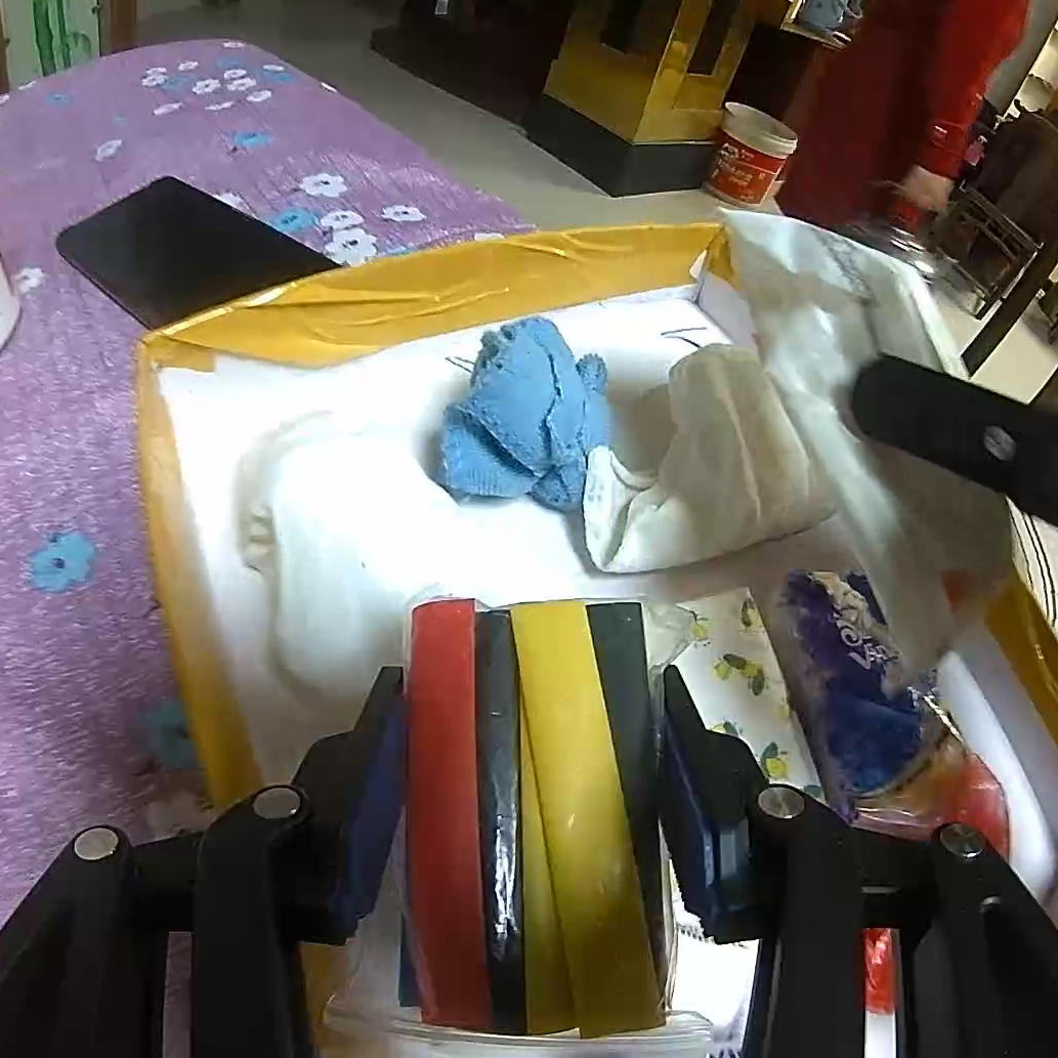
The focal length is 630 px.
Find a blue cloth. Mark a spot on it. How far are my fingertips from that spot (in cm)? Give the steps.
Where the fingertips would meet: pixel (525, 684), depth ≈ 13.1 cm
Blue cloth: pixel (529, 432), depth ≈ 17.2 cm
Forward = object depth − fingertip depth = 17.2 − 13.1 = 4.1 cm
Right of the fingertips ≈ 0.1 cm
Down from the fingertips ≈ -5.9 cm
Straight-line distance = √(forward² + right² + down²) = √(4.1² + 0.1² + (-5.9)²) = 7.2 cm
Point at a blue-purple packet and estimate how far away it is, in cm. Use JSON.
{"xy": [856, 709], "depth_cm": 14.4}
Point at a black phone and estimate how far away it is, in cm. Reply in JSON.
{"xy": [191, 248], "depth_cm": 23.9}
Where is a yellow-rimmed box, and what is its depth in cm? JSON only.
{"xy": [375, 314], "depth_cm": 20.2}
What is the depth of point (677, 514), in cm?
18.3
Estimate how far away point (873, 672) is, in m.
0.151
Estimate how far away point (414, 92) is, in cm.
211.6
